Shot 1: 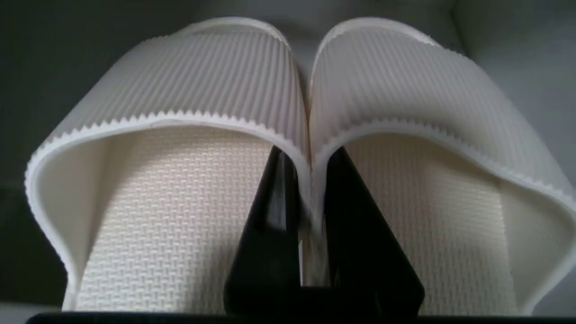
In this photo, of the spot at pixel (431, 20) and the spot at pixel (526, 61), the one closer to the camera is the spot at pixel (526, 61).
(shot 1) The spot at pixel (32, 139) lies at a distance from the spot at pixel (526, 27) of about 30 cm.
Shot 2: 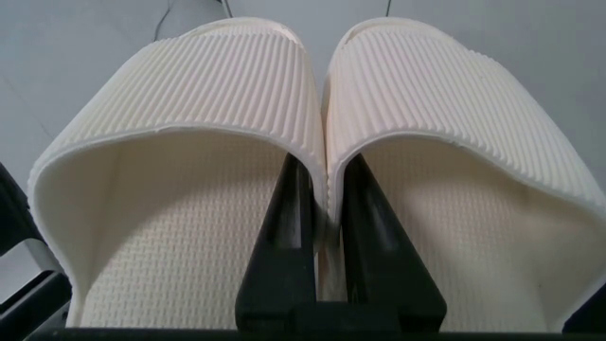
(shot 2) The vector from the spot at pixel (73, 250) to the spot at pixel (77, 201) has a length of 2 cm.
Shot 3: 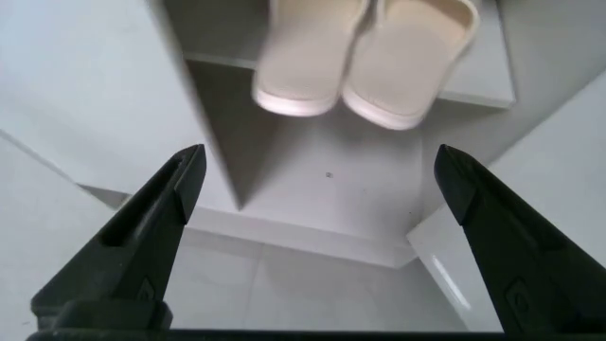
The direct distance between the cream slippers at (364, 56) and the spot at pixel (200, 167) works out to 20 cm.
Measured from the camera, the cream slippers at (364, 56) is 27 cm away.
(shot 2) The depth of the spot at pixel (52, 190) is 11 cm.
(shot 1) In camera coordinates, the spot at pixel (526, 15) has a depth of 16 cm.
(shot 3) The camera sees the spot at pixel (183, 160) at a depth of 11 cm.
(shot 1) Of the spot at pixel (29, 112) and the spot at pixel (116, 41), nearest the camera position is the spot at pixel (29, 112).
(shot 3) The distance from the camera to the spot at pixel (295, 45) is 28 cm.
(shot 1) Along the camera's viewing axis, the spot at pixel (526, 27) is 16 cm out.
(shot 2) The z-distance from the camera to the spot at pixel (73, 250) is 12 cm.
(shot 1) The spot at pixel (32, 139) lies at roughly 18 cm from the camera.
